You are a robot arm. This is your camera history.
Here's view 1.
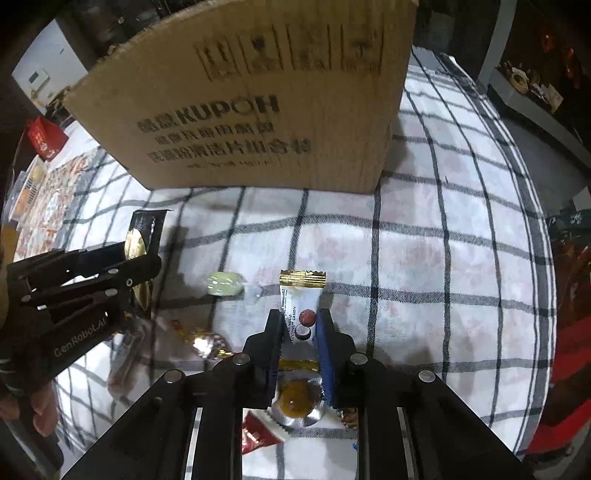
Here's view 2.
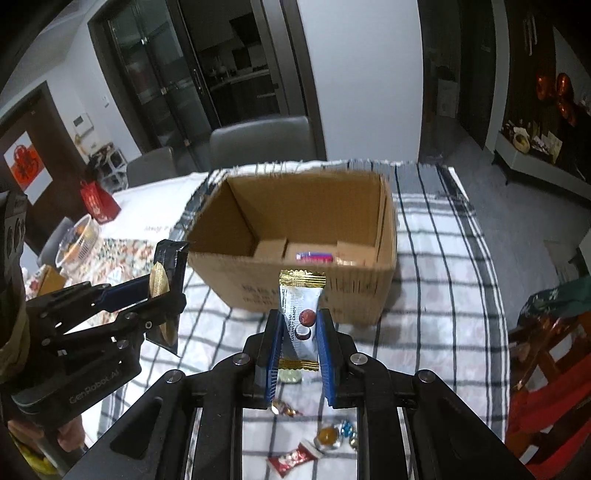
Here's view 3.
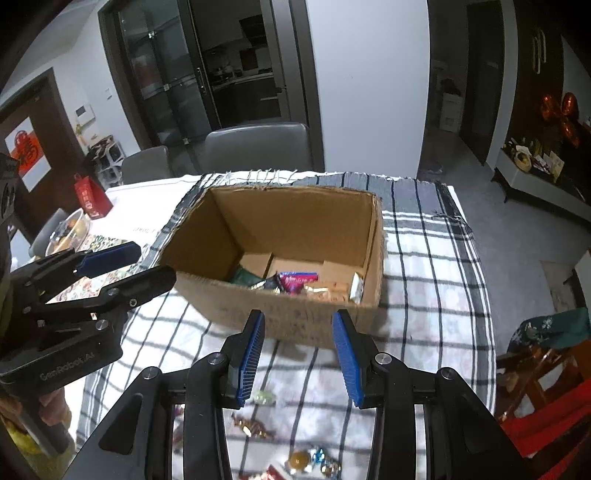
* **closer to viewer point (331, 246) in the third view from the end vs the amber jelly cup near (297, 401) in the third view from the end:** The amber jelly cup near (297, 401) in the third view from the end.
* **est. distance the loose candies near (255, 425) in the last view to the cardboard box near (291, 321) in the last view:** 16.1 cm.
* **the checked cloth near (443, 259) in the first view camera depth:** 15.4 cm.
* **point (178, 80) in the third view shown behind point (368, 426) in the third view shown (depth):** 87.5 cm.
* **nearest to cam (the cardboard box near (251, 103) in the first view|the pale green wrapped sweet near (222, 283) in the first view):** The cardboard box.
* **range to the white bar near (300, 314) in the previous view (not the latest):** 11.9 cm.
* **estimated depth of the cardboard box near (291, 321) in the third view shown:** 21.9 cm.
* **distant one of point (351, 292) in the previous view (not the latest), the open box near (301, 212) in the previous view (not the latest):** The open box near (301, 212) in the previous view (not the latest).
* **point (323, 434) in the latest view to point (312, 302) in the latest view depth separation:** 4.4 cm.
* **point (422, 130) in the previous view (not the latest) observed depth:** 106.8 cm.
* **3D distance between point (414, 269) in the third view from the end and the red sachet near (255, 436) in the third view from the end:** 16.4 cm.
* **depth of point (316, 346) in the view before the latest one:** 11.8 cm.
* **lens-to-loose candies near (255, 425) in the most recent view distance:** 22.9 cm.
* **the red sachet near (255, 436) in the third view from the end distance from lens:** 11.4 cm.
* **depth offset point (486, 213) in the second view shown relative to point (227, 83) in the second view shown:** -128.5 cm.
